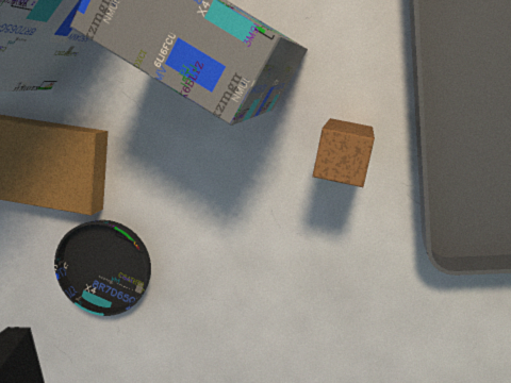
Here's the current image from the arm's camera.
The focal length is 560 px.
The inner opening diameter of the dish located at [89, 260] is 63mm.
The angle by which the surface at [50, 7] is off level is 90 deg.
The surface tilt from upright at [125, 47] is 90 deg.
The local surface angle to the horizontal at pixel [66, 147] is 0 deg.
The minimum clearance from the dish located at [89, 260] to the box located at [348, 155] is 132mm.
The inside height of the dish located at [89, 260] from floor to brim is 8mm.
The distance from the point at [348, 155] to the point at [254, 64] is 75mm.
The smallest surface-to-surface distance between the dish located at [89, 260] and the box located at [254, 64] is 118mm.
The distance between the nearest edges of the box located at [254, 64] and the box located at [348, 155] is 33mm.
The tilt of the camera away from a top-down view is 16 deg.
